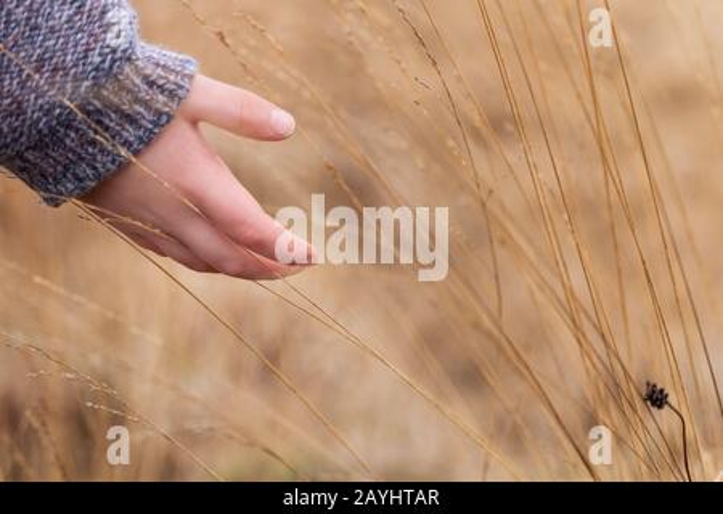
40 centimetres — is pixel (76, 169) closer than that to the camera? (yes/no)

no

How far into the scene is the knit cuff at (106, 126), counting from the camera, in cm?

82 centimetres

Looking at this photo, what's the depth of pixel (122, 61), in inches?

32 inches

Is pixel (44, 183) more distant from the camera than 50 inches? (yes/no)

no

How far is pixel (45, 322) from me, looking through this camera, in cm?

119 centimetres

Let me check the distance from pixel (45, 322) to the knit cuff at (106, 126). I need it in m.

0.39 metres

